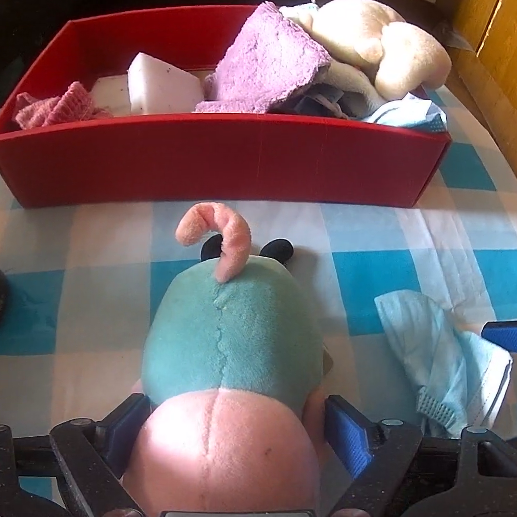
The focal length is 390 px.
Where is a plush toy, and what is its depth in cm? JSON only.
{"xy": [229, 338], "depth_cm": 12.5}
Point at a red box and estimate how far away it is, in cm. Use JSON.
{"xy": [219, 160], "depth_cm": 21.4}
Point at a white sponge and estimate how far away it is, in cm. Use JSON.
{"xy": [162, 85], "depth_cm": 24.2}
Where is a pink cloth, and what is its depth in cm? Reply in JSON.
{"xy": [57, 109], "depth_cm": 18.9}
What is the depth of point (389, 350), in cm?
20.9
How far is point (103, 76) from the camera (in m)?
0.307
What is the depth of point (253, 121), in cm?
18.6
